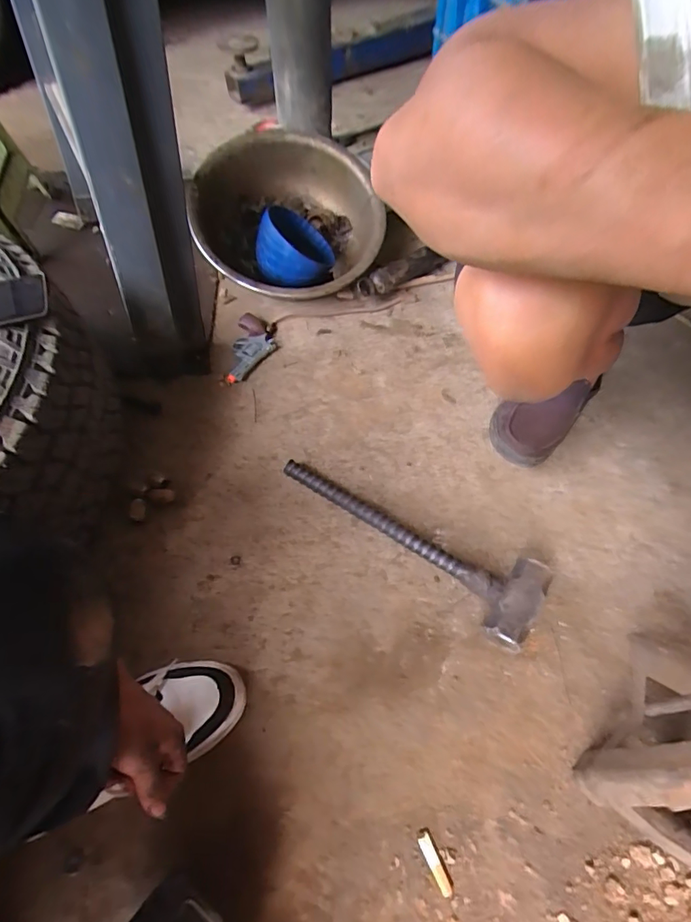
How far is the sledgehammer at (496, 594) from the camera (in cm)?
64.3
